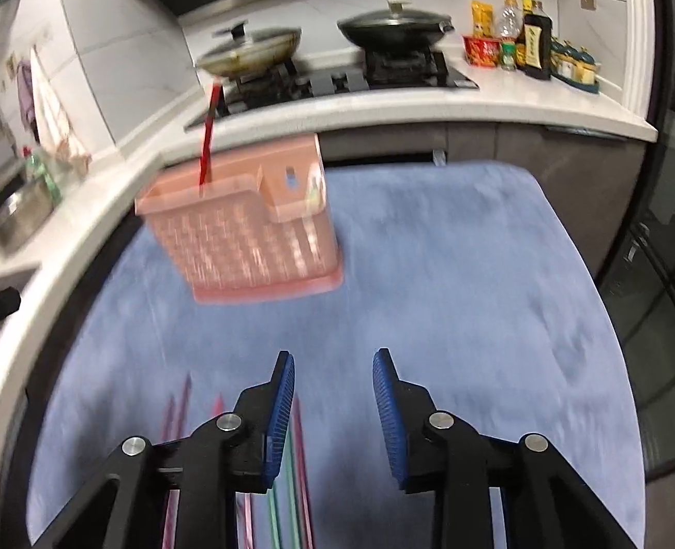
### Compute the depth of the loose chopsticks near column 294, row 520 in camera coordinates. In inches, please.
The loose chopsticks near column 294, row 520 has a depth from the camera of 7.6 inches.

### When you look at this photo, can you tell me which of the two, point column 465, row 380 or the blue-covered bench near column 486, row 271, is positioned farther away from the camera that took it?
Given point column 465, row 380 and the blue-covered bench near column 486, row 271, the farther one from the lens is the blue-covered bench near column 486, row 271.

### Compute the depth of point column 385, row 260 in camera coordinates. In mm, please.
From the lens, point column 385, row 260 is about 362 millimetres away.

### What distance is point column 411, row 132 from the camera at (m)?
Seen from the camera, point column 411, row 132 lies at a depth of 0.631 metres.

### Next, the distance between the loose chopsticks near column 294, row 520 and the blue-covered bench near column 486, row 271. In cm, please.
The loose chopsticks near column 294, row 520 and the blue-covered bench near column 486, row 271 sit about 30.6 centimetres from each other.

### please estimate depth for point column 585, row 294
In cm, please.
The distance from the camera to point column 585, row 294 is 27.9 centimetres.

